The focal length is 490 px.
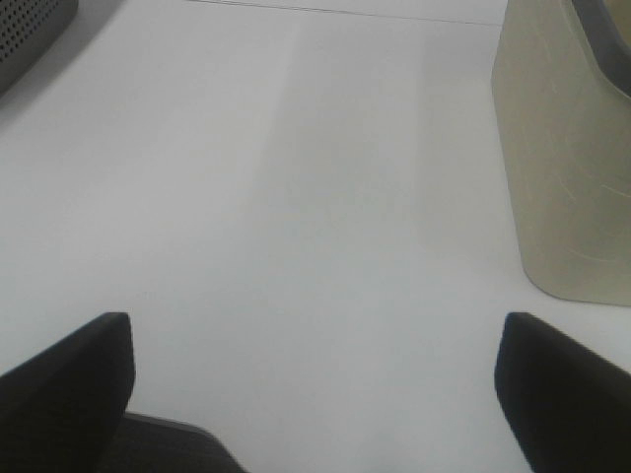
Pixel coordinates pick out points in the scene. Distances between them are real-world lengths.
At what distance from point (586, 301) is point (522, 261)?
0.055 metres

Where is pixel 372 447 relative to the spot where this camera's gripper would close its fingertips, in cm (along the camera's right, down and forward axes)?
(3.7, 12.0, 21.0)

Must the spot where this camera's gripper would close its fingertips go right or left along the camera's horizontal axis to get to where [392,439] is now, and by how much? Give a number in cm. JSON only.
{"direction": "right", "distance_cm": 5.2}

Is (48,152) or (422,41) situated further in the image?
(422,41)

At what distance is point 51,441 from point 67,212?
43.1 cm

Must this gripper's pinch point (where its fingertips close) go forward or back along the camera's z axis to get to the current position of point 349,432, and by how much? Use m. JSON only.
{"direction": "forward", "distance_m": 0.216}

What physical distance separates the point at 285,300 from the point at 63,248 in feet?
0.679

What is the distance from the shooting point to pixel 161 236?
1.474 feet

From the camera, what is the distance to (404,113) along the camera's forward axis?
0.551m

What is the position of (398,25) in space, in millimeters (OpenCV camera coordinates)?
(112, -262, 669)

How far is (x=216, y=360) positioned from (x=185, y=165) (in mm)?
218

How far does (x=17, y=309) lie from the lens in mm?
404

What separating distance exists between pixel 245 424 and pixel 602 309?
28.8cm

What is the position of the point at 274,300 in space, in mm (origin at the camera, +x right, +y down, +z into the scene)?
(-34, 66, 404)

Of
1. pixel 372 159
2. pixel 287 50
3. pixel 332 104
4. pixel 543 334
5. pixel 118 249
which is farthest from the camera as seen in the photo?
pixel 287 50

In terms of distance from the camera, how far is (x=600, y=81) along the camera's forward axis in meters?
0.272

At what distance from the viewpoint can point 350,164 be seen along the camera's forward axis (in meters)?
0.502

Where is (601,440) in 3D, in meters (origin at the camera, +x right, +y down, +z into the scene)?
(0.047, 0.037, 0.082)

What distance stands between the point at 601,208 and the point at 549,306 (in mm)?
113

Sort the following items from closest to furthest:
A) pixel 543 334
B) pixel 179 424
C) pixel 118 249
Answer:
pixel 543 334 < pixel 179 424 < pixel 118 249

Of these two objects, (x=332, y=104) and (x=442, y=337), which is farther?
(x=332, y=104)

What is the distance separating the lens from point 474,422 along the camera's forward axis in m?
0.339

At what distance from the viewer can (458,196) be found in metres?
0.471

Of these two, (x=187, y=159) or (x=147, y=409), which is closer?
(x=147, y=409)

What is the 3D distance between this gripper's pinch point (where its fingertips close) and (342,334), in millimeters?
269

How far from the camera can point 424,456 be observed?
0.326 m

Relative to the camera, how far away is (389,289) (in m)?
0.408
